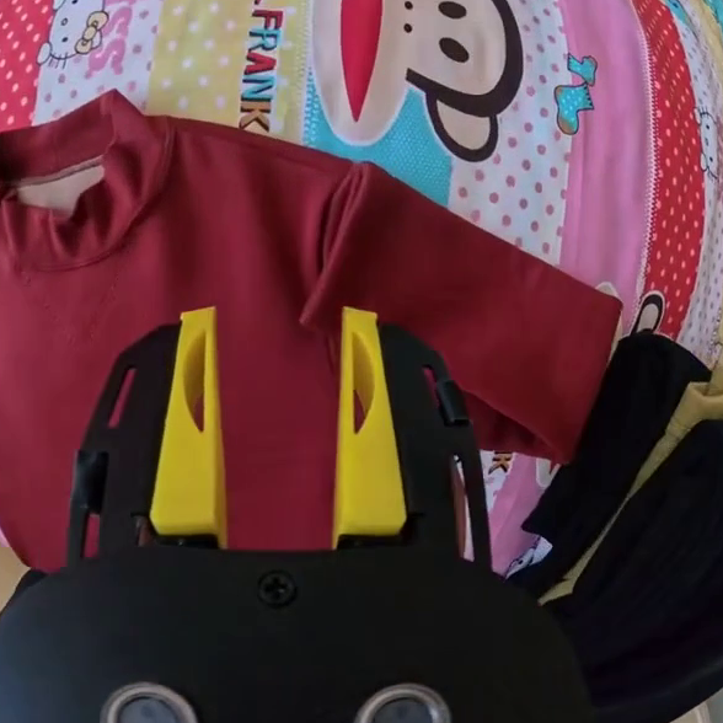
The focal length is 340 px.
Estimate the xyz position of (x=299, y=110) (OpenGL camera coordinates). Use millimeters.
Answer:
(-35, 178, -200)

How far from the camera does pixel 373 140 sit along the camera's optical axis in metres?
0.219

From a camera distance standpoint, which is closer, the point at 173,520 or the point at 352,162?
the point at 173,520

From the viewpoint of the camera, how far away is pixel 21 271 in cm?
18.0

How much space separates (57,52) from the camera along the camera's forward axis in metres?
0.127

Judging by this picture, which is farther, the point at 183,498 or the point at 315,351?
the point at 315,351

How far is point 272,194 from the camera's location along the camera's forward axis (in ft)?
0.676

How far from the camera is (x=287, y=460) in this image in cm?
27.8

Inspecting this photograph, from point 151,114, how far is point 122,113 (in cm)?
2.5

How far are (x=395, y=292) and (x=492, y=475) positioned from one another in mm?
239

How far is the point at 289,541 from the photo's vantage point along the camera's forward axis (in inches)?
12.48

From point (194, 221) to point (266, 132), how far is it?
8.4 cm

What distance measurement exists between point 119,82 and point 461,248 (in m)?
0.291

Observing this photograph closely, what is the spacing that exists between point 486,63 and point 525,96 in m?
0.043

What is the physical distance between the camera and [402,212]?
217mm

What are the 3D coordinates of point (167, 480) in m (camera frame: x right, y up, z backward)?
(-0.039, -0.026, -0.062)

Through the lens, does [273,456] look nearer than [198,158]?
No

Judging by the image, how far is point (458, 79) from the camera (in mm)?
210

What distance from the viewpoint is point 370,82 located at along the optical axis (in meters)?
0.200

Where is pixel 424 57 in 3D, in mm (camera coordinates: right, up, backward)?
(64, 224, -198)

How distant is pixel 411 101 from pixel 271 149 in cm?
11.4
